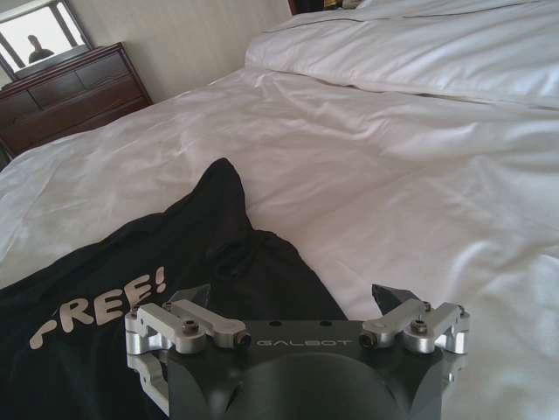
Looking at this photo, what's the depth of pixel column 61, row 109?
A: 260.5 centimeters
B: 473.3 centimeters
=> A
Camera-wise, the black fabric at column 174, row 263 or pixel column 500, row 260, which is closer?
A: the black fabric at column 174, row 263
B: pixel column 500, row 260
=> B
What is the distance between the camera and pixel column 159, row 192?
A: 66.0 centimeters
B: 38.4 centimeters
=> A
